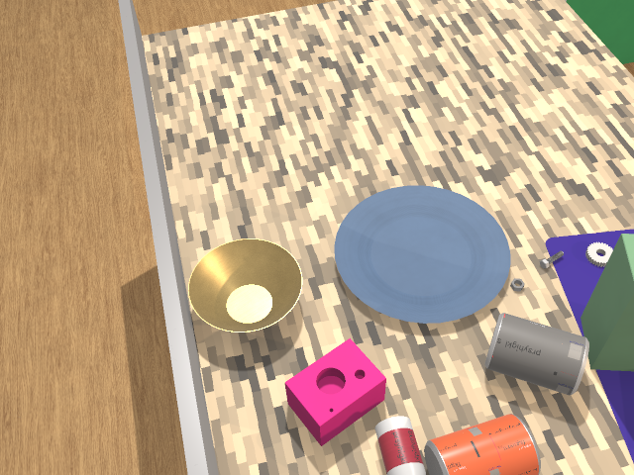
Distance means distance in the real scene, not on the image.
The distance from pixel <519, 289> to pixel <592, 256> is 12.4 cm.
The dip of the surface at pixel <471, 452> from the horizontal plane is 1°.
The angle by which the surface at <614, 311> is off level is 90°.
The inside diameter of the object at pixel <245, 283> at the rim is 15.2 cm.
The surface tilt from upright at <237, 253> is 40°.
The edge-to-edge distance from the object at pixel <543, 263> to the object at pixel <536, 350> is 12.8 cm.
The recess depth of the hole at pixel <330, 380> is 2.1 cm.
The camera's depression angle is 51°.
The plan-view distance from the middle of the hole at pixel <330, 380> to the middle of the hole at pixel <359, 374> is 3.6 cm.
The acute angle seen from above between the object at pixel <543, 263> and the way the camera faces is 59°.
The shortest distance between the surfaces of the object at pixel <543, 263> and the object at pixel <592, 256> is 3.3 cm.
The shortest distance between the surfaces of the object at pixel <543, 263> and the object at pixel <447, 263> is 4.4 cm.
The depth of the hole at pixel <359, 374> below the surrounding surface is 1.5 cm.
